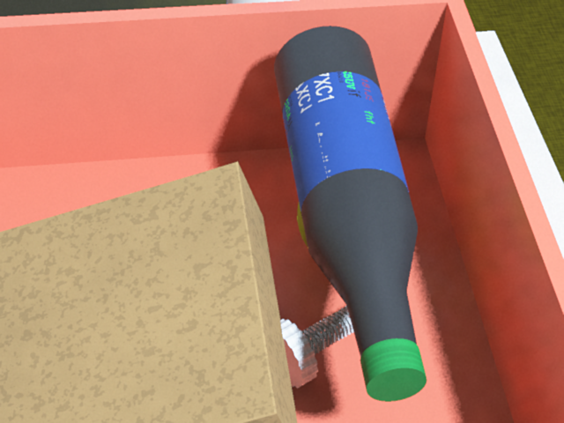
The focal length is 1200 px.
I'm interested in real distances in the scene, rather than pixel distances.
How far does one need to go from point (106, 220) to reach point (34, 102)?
0.185m

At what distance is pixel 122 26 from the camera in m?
0.733

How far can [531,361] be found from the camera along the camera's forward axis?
640mm

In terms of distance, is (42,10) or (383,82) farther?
(42,10)

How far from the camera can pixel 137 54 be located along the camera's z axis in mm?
750

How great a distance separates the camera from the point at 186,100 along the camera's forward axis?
0.783 m

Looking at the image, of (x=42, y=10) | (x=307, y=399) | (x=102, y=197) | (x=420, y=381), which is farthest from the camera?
(x=42, y=10)

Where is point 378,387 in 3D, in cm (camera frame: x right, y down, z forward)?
(4.7, 8.5, 58.3)

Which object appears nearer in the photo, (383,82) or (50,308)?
(50,308)

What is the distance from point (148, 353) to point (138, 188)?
25.8 cm

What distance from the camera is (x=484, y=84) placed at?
2.298 feet

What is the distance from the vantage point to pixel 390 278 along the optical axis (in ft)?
1.995

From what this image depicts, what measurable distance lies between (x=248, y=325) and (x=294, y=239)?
0.741ft

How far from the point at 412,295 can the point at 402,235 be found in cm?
12.7

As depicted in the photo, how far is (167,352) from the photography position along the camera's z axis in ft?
1.807

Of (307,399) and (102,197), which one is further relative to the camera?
(102,197)

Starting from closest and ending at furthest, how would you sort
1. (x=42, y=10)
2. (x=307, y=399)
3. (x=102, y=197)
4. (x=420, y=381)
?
(x=420, y=381) → (x=307, y=399) → (x=102, y=197) → (x=42, y=10)

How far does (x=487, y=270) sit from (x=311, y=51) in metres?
0.165

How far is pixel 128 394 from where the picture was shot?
54.2cm

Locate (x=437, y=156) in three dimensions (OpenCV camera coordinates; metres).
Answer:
(0.105, -0.037, 0.807)

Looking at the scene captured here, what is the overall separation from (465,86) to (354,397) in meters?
0.198

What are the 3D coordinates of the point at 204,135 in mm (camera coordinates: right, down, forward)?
(-52, -51, 808)

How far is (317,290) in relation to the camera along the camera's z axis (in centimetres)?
74.1
